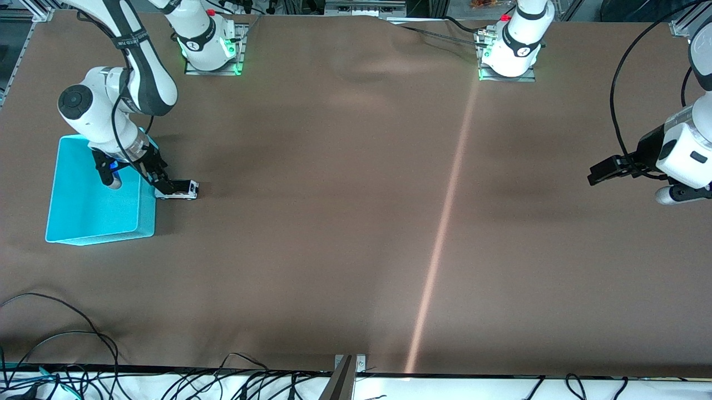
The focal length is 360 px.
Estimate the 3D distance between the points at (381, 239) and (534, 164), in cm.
54.5
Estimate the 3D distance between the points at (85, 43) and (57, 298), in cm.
88.9
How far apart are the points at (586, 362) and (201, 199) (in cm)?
117.6
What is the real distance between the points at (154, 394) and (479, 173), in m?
1.101
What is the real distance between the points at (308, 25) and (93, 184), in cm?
88.7
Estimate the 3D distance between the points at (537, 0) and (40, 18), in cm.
168.9
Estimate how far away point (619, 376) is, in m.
0.955
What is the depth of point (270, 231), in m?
1.072
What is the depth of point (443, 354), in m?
0.968
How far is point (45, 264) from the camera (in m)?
1.047
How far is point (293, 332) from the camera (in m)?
0.988
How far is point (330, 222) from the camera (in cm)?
108.3
